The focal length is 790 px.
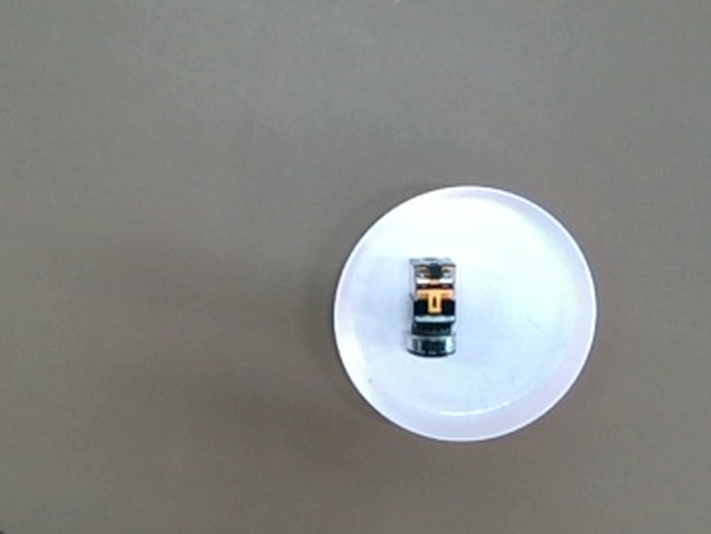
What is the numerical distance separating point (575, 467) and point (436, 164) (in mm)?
253

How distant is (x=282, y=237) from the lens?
0.57 m

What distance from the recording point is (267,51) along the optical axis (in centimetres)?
55.3

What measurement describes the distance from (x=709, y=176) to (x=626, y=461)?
0.22 metres

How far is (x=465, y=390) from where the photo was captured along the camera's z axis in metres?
0.59

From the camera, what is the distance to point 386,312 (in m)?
0.58

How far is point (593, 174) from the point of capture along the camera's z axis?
574mm

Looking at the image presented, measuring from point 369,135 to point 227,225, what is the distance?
12.1 cm

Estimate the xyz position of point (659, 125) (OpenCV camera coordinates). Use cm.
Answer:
(21.2, -10.0, 57.0)

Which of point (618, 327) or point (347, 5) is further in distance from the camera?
point (618, 327)

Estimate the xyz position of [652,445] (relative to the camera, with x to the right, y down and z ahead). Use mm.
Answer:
(222, 134, 606)

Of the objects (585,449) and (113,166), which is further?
(585,449)

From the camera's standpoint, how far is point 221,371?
0.59 metres

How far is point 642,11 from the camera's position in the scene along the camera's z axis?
558 millimetres

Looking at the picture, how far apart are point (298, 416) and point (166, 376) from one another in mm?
104

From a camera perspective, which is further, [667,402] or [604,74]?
[667,402]

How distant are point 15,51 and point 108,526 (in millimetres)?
365

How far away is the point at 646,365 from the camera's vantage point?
23.50 inches

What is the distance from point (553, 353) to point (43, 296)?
0.38m

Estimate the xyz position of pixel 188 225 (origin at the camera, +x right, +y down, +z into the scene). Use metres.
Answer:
(-0.122, -0.031, 0.569)

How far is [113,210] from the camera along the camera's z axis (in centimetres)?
56.6
